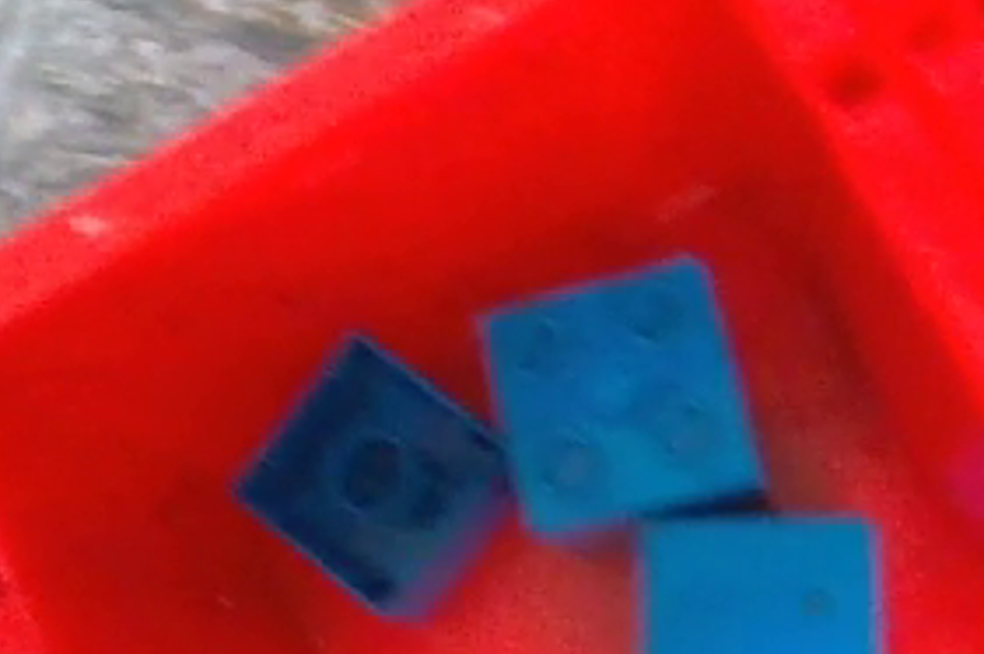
I'm about to grab the lego at pixel (621, 389). How wide is it? Tell me briefly.
About 3.2 centimeters.
So how far away from us is the lego at pixel (621, 389) in this picture? Tell me briefly.
Depth: 18.2 centimeters.
